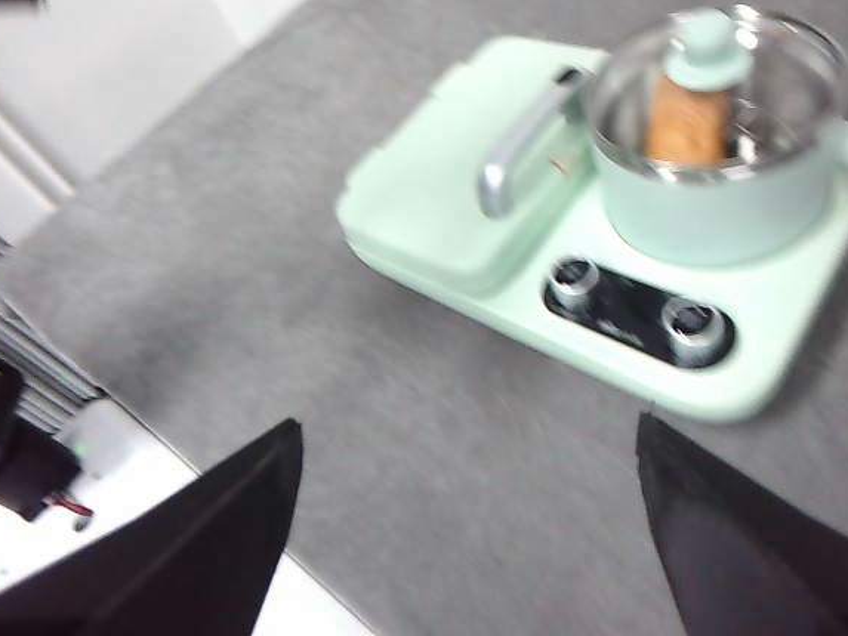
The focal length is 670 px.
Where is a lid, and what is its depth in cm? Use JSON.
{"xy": [785, 74], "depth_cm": 43.4}
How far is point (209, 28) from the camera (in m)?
1.541
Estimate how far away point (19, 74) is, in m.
1.307
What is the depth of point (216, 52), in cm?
158.0
